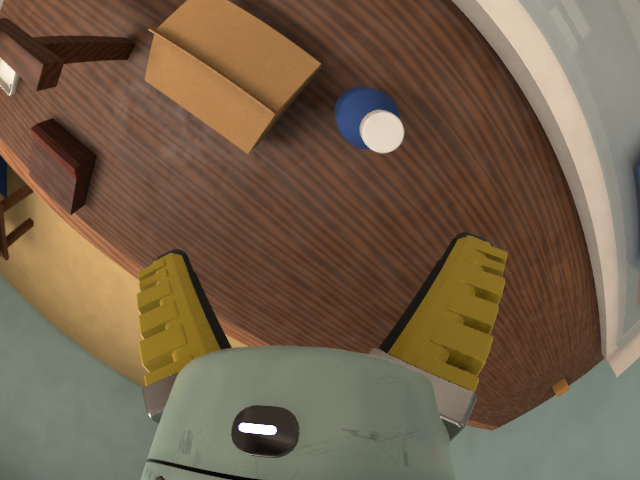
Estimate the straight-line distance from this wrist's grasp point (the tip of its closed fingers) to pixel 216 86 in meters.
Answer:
0.247

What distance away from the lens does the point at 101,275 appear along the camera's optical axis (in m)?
1.607

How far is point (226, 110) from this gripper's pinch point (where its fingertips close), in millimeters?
245

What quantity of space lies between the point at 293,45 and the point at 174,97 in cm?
15.6

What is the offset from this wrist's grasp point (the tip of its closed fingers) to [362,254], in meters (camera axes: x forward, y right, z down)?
(0.362, 0.076, 0.012)

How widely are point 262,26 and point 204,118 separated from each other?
129 mm

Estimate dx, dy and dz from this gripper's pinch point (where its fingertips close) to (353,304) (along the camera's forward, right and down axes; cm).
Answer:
(42.9, 6.9, 11.8)

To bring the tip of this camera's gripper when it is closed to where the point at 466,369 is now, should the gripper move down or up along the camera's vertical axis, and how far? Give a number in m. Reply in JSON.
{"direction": "down", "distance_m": 0.019}

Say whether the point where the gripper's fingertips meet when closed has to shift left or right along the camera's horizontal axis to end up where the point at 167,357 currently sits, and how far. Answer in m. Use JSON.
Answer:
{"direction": "left", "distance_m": 0.041}

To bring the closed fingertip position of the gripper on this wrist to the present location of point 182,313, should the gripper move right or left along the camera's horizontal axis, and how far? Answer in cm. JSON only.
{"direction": "left", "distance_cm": 4.2}

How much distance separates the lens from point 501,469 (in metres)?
1.223

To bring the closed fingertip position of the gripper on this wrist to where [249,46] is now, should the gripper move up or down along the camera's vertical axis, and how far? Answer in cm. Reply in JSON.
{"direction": "up", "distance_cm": 21.9}

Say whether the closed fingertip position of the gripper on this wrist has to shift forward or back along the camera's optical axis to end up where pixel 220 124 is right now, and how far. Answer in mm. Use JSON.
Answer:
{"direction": "forward", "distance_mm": 175}

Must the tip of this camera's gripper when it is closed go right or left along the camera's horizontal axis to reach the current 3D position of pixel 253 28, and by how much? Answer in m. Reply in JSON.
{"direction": "left", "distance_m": 0.071}

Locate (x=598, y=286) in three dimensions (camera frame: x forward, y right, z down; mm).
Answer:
(477, 772, 129)

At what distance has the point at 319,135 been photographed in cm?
37.3

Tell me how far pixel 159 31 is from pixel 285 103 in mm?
174

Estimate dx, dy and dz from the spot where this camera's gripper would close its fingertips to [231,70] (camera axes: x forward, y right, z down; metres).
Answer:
(0.120, -0.090, -0.188)

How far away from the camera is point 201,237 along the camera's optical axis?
47.0cm

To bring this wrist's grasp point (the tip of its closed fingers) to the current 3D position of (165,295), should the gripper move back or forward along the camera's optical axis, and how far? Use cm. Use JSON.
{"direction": "back", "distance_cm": 3.3}
